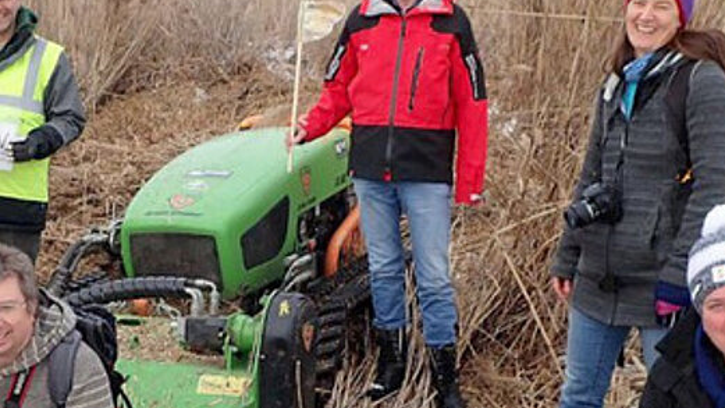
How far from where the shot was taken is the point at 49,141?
3761 millimetres

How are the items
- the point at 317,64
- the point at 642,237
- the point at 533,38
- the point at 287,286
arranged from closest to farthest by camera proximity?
the point at 642,237
the point at 287,286
the point at 533,38
the point at 317,64

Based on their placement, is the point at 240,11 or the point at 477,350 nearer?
the point at 477,350

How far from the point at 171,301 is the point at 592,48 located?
1773 millimetres

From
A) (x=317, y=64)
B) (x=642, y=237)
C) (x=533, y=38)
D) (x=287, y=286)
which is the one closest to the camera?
(x=642, y=237)

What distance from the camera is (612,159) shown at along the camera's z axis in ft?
9.81

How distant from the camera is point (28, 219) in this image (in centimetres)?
387

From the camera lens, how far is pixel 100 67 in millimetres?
8028

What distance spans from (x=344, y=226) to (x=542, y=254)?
0.77 m

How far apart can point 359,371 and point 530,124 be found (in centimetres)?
117

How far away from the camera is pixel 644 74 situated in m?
2.90

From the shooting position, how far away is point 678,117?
284cm

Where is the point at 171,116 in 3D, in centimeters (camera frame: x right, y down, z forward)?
(-138, -63, 796)

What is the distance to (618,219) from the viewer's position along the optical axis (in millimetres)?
2964

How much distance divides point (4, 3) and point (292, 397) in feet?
5.84

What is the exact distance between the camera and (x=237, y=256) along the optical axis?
12.5 feet

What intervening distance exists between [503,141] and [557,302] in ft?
2.87

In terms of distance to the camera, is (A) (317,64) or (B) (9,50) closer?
(B) (9,50)

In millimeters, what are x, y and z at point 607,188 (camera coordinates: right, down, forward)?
(622, -33, 2963)

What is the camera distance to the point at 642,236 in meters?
2.92

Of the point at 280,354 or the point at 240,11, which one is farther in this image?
the point at 240,11

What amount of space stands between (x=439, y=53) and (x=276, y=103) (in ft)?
14.9

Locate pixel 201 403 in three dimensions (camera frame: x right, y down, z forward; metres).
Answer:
(-0.46, 0.57, 3.12)
